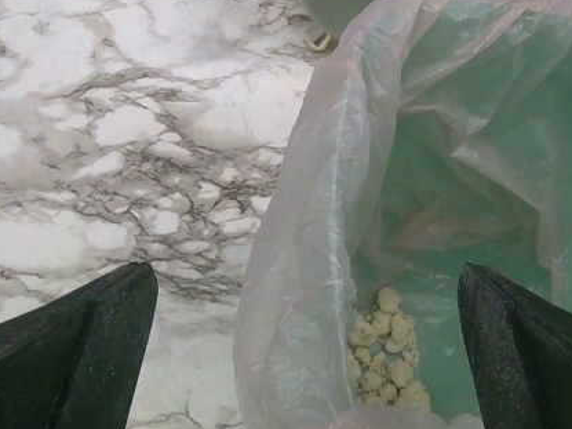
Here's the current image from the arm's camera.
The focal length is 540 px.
(1) For this image, determine the depth of pixel (75, 98). In cm, please.
Solution: 48.1
(2) Is the separation between pixel (520, 146) and the camera under 10 centimeters? Return a boolean.
Solution: False
(3) distance camera pixel (228, 186)
In cm, please.
Solution: 46.4
(4) Give the depth of pixel (121, 8) relative to the camera. In cm, please.
Solution: 53.1
(5) Is the separation between pixel (261, 61) and the camera under 78 centimeters? Return a boolean.
Solution: True
(6) How far would I have to move to get from pixel (149, 320) to pixel (228, 186) in a straight line? In cm, please.
Solution: 32.4
